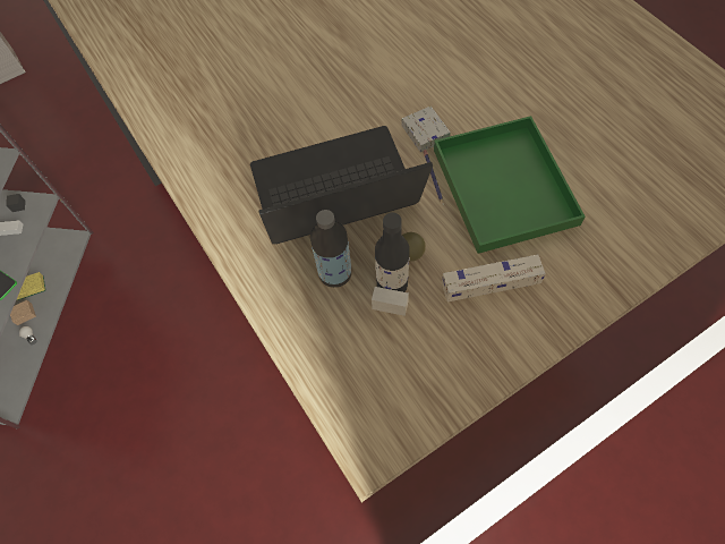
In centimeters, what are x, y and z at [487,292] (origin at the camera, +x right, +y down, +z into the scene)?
(23.6, 3.9, 113.7)

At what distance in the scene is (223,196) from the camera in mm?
1269

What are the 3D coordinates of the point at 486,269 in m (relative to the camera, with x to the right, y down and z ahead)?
(0.230, -0.005, 1.121)

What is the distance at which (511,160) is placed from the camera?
127.6 centimetres

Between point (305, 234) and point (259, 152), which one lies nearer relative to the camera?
point (305, 234)

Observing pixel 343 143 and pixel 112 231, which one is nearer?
pixel 343 143

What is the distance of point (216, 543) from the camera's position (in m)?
1.800

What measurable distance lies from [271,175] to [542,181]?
1.850 feet

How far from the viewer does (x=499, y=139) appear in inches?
51.25

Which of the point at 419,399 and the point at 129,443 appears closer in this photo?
the point at 419,399

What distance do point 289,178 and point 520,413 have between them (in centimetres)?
114.0

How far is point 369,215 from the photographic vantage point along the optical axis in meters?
1.220

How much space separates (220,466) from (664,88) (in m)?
1.612

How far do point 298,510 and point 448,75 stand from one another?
131.5 cm

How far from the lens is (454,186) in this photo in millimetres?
1217

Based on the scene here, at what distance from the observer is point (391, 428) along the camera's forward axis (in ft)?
3.402

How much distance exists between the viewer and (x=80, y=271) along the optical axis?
2.238 metres
